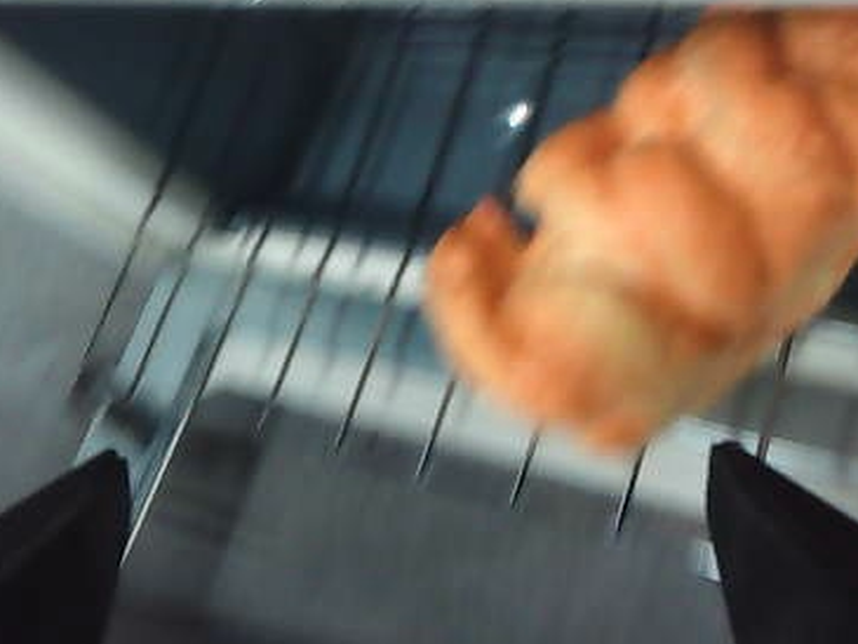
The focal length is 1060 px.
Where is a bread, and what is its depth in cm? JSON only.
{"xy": [704, 219], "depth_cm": 18.0}
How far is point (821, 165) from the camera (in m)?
0.177
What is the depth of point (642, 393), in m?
0.186
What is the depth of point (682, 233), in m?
0.180
